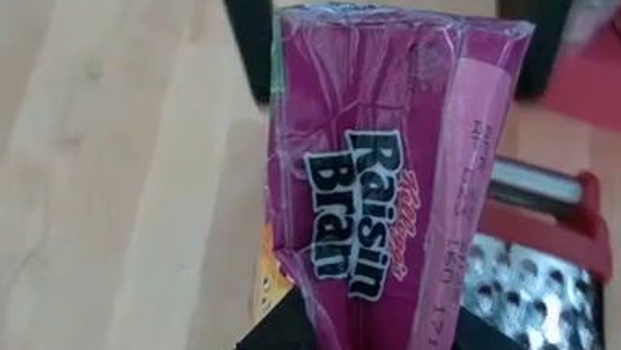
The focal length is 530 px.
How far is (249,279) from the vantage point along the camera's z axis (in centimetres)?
31.3

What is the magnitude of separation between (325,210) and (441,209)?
0.056 feet

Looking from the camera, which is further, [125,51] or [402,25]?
[125,51]

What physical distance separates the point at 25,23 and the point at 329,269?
37.3 centimetres

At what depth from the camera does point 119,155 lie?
340mm

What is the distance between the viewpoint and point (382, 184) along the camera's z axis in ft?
0.255

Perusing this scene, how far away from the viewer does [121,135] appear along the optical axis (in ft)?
1.129

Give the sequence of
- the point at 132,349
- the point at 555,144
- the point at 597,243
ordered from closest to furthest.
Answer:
the point at 597,243, the point at 132,349, the point at 555,144

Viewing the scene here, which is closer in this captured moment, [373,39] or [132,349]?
[373,39]

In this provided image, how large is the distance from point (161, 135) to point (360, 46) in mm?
286

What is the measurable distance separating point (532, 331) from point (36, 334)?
269mm

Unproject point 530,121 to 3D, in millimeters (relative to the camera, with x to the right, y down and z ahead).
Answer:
(146, -35, 349)

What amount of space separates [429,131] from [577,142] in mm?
312

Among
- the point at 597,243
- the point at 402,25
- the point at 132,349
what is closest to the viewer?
the point at 402,25

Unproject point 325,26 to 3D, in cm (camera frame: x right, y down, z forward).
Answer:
(0.2, -2.1, 7.8)

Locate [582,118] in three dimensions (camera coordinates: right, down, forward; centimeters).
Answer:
(17.9, -3.7, 34.5)

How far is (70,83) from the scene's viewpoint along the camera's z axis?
357mm

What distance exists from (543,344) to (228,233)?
7.36 inches

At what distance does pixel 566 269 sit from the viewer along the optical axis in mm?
229

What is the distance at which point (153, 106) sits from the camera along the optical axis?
0.351 m

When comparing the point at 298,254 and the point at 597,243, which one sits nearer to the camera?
the point at 298,254

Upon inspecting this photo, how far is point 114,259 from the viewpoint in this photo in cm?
31.7

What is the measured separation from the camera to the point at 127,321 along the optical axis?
0.999ft
